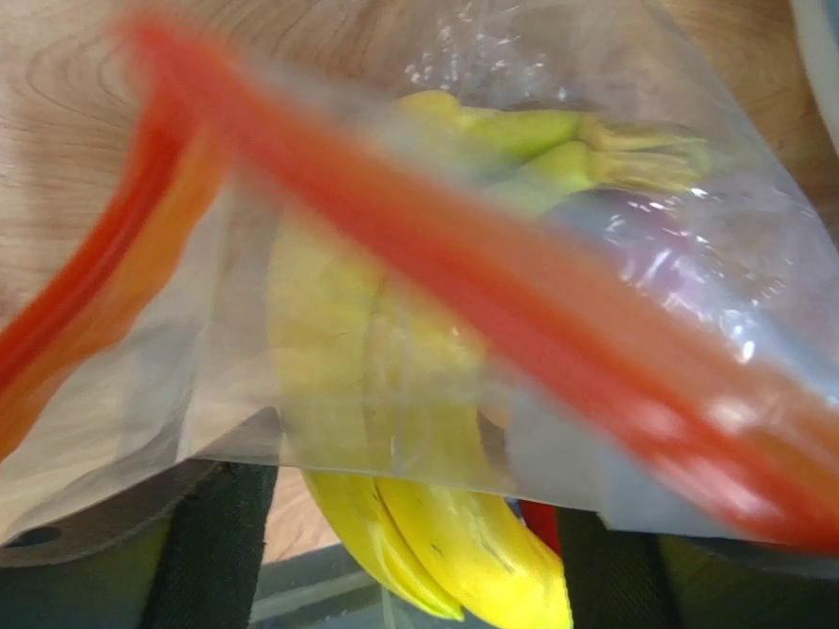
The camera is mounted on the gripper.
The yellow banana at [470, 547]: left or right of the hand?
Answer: right
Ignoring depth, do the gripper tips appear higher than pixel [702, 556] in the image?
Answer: yes
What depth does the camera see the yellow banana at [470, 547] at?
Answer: 14.9 cm
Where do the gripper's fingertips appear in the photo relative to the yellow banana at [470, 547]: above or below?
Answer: above
